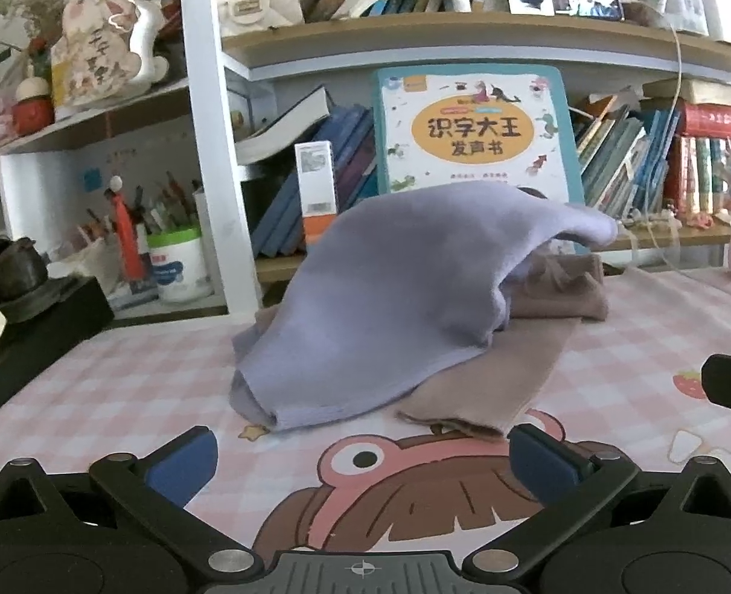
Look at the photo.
Query: As seen in the photo, which lies farther from the camera: the tan-brown garment @ (491, 379) or the pink checked table cover @ (122, 386)?
Result: pink checked table cover
Query: Could you estimate how far the lilac garment @ (383, 301) is from the camera, in cm? Digits only.
Result: 36.3
Query: Estimate the camera's range to pixel (584, 403). Measure in cm. Digits only.
Result: 25.8
Query: How far from the camera would you say pixel (694, 469) is, in cm? Digits only.
Result: 7.2
Query: Which is at less depth: pixel (399, 86) or pixel (104, 166)?
Result: pixel (399, 86)
Query: How far is pixel (692, 357) from me, looking through this camera, in cm? Digits only.
Result: 28.4
Query: Please compute the straight-line distance between the pink checked table cover @ (122, 386) and the lilac garment @ (383, 301). Measure in cm. Digits only.
Result: 24.5
